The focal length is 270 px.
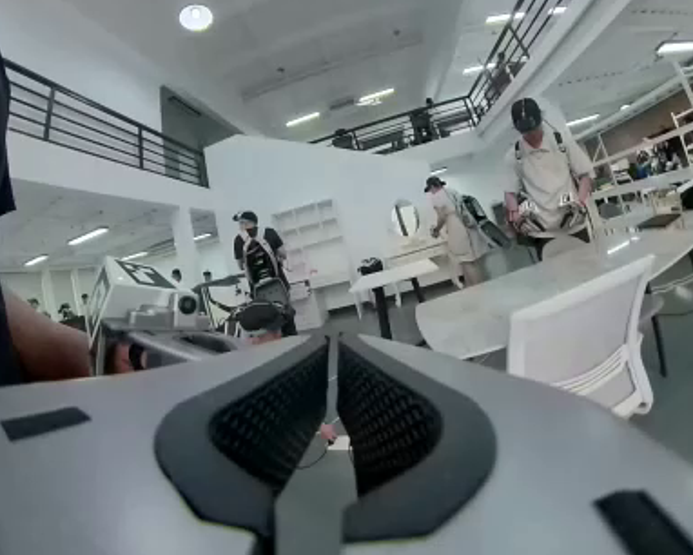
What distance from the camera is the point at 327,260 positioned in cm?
450.7

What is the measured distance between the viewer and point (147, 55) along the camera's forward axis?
302.6 cm

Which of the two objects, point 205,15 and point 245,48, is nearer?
point 205,15

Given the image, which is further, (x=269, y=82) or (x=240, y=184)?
(x=269, y=82)

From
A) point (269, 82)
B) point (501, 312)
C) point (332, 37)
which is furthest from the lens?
point (269, 82)

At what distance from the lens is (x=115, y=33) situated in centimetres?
229.0

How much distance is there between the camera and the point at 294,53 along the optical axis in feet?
16.34

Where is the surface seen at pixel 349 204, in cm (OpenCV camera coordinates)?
(4.8, -120.9, 442.8)

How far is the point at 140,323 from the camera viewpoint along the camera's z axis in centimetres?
20.5

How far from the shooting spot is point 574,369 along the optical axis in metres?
0.63

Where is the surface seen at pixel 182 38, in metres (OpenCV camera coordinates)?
(-3.293, -4.452, 3.498)

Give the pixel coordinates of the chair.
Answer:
(586, 334)

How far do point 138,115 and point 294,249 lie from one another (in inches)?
137.44

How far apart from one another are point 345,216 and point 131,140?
11.951 feet

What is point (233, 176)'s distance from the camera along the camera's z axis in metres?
4.55

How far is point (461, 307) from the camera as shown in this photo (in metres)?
1.10

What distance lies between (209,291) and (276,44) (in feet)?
17.85

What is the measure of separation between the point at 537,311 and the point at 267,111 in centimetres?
881.3
